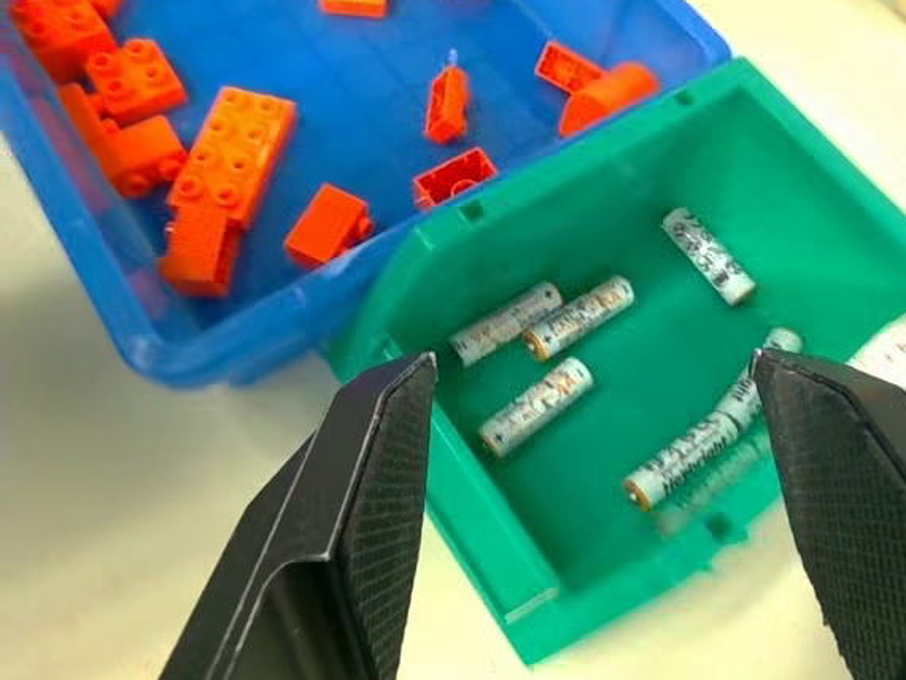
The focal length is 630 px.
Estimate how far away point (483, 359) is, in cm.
25.4
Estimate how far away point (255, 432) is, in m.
0.22
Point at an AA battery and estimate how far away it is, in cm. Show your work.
Location: (684, 229)
Endpoints: (671, 212), (745, 297)
Span in the image = sqrt((745 - 671)^2 + (297 - 212)^2) = 113 px
Actual span ≈ 5.1 cm
Distance from the camera = focal length * actual span / span in the image = 630 * 5.1 / 113 = 28.4 cm
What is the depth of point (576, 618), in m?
0.17
